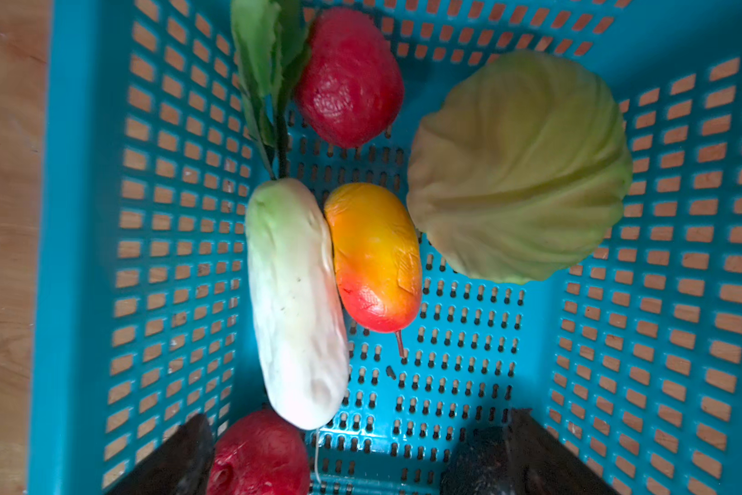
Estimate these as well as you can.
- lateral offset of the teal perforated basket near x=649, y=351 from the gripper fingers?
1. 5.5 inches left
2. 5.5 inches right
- 2
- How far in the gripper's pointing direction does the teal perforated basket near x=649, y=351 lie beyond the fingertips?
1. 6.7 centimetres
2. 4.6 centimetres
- 2
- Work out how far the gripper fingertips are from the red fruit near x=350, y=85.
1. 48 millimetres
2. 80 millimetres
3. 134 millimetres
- 3
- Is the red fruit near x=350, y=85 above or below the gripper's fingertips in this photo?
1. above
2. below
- 1
